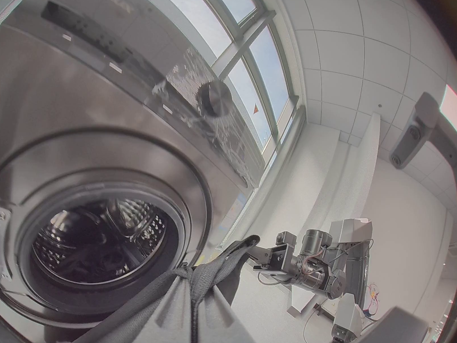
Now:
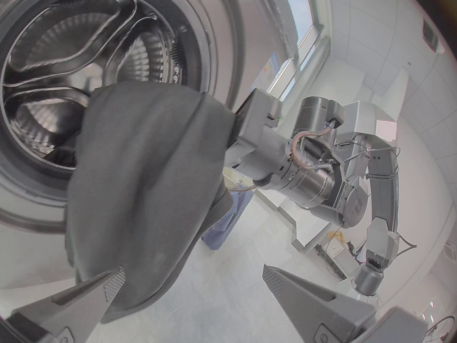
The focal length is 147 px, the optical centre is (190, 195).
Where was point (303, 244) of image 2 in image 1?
[298, 310]
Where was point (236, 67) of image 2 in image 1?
[207, 219]
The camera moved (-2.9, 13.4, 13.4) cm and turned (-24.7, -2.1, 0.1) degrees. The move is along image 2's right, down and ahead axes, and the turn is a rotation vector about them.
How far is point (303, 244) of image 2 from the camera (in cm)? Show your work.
Same point in image 1: (298, 310)
Lens distortion: too large to triangulate
Estimated depth ≈ 136.2 cm
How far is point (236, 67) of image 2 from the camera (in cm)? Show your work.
Same point in image 1: (207, 219)
Lens distortion: too large to triangulate
Estimated depth ≈ 20.1 cm
